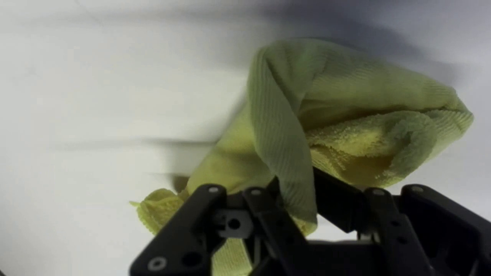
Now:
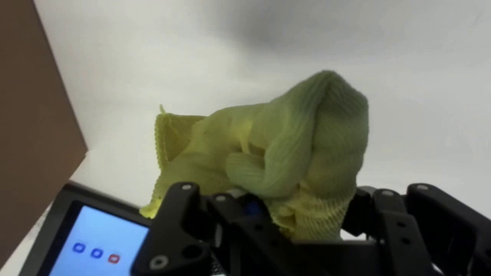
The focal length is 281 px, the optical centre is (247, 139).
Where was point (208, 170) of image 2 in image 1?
moved
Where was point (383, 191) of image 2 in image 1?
on the gripper
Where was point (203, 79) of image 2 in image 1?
[135, 225]
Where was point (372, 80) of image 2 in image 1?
hidden
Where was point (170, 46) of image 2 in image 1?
[80, 199]
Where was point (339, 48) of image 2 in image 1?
hidden
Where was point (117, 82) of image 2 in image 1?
[31, 239]
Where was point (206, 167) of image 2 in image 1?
moved
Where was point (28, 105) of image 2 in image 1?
out of view
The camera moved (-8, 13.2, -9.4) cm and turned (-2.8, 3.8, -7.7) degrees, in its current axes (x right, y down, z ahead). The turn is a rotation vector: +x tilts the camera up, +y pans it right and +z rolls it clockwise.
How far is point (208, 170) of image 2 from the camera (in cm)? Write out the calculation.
Same point in image 1: it moved, so can't triangulate
Depth by eye ~ 16.0 cm
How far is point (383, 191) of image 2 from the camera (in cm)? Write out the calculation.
Same point in image 1: it moves with the camera, so can't triangulate
Depth by eye ~ 12.5 cm
